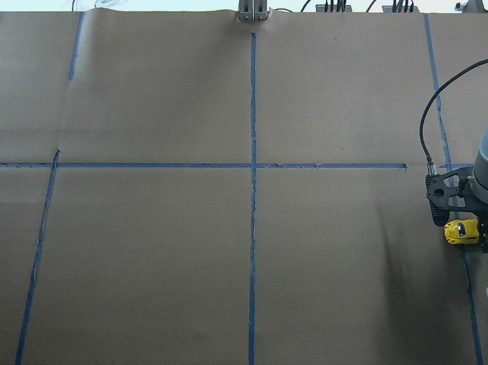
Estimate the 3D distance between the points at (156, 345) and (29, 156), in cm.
47.0
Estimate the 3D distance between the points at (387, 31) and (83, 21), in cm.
70.3
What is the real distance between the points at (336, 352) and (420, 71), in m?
0.643
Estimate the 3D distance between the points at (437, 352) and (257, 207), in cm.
41.7
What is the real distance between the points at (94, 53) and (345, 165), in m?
0.606
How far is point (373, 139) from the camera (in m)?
0.925
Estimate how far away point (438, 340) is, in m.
0.783
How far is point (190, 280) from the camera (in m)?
0.815
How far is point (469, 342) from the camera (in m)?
0.780
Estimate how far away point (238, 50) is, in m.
0.998
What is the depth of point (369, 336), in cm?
78.5
